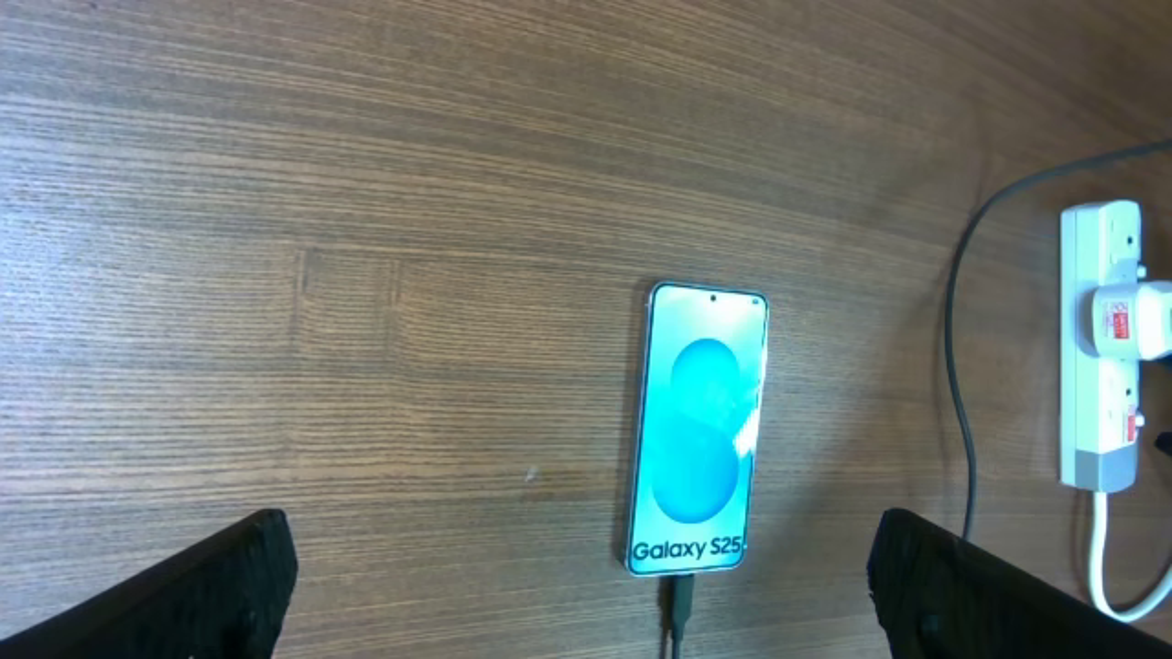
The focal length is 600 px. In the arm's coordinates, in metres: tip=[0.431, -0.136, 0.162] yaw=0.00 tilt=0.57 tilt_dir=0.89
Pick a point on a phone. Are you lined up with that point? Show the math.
Phone: pixel (698, 423)
Spot straight below the gripper: (430, 398)
Gap right in the picture: about 0.132 m
Gap up in the picture: about -0.017 m
Picture right, in the arm's axes = (cos(yaw), sin(yaw)) = (cos(0.00), sin(0.00)) = (1.000, 0.000)
Picture up, in the arm's axes = (-sin(yaw), cos(yaw)) = (0.000, 1.000)
Move = gap right * picture right + gap up * picture up = 0.132 * (1.000, 0.000) + (-0.017) * (0.000, 1.000) = (0.132, -0.017) m
New position = tip + move = (0.431, -0.136) + (0.132, -0.017) = (0.563, -0.153) m
Length of the move = sqrt(0.132^2 + (-0.017)^2) = 0.133 m
Lined up (within 0.02 m)? 0.133 >= 0.02, so no
